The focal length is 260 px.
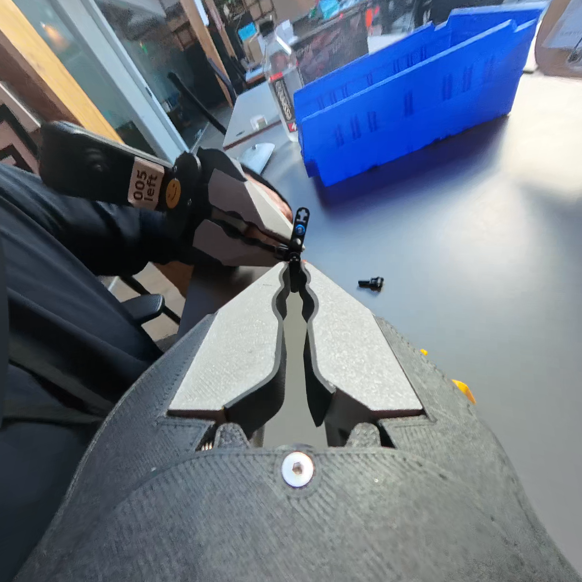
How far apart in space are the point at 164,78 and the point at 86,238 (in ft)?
20.439

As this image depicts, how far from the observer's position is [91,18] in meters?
3.496

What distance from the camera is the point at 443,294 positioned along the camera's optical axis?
0.699ft

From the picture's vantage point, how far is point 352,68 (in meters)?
0.455

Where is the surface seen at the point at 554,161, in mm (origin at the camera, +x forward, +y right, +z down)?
(260, 269, -132)

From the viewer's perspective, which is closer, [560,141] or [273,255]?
[273,255]

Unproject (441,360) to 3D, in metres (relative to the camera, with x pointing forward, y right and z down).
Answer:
(0.180, 0.106, 0.049)

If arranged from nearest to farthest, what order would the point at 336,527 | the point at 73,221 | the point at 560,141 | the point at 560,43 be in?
the point at 336,527, the point at 560,43, the point at 560,141, the point at 73,221

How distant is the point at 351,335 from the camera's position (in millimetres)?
86

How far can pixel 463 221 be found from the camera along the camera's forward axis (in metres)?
0.255

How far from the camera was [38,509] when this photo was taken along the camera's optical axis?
213 mm

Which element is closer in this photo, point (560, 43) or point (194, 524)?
point (194, 524)

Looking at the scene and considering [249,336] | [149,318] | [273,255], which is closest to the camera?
[249,336]

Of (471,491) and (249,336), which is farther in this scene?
(249,336)

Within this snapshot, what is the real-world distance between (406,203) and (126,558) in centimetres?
34.6

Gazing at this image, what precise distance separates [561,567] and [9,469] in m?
0.323

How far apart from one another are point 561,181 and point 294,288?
29.4cm

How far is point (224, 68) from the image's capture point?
400.0cm

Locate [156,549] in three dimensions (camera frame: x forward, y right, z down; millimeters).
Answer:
(41, -21, 40)

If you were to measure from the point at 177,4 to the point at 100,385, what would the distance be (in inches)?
277.16

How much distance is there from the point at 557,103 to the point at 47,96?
1145 mm

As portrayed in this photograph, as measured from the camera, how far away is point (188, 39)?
15.634 feet

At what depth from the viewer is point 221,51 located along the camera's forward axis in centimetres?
421.5
